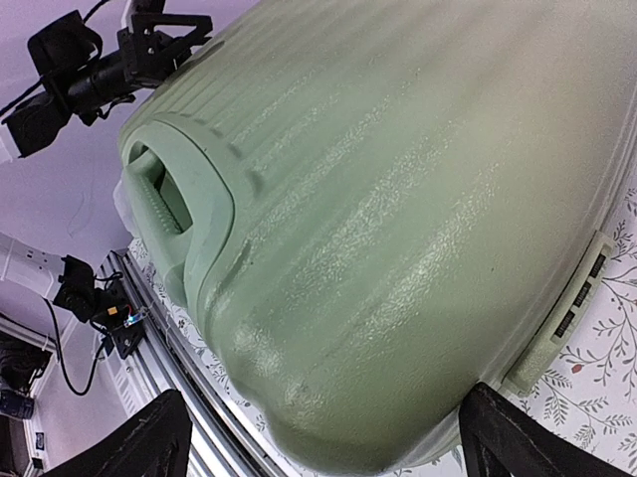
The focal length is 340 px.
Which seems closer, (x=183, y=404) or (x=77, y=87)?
(x=183, y=404)

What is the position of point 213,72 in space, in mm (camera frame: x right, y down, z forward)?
(-84, -130, 238)

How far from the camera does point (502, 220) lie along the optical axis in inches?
3.28

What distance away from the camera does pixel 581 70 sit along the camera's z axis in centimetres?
8.7

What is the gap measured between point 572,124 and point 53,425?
932 mm

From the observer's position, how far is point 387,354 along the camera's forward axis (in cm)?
8.3

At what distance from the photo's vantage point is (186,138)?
18.2 cm

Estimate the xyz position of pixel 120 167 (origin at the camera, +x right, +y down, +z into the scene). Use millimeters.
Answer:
(-443, -155, 656)

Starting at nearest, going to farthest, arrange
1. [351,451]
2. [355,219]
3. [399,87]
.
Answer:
[351,451]
[355,219]
[399,87]

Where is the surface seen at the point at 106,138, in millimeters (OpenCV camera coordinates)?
(-460, -211, 608)

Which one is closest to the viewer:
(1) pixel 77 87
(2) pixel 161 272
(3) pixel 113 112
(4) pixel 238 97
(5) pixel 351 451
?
(5) pixel 351 451

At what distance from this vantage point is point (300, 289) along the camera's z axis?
0.330 feet

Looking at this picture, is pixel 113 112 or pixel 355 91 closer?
pixel 355 91

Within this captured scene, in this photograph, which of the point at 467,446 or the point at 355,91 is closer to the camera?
the point at 467,446

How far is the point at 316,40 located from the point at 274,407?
7.73 inches

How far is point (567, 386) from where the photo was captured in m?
0.220

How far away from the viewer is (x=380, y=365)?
0.270ft

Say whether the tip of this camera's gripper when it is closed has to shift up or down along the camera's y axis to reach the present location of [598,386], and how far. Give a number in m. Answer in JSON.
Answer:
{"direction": "down", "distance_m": 0.077}

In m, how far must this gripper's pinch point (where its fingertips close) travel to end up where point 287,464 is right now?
0.276

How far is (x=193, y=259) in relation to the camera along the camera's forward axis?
0.131 meters

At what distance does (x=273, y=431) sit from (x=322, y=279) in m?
0.049

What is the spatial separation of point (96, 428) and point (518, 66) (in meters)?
0.716

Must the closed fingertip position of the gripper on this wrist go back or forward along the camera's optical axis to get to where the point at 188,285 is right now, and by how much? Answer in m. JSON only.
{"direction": "forward", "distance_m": 0.039}

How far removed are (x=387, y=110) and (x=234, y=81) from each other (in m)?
0.130

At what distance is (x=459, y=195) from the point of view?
0.090 meters

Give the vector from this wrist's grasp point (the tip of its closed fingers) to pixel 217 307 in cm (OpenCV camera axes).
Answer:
(-3.7, -2.8, 2.0)
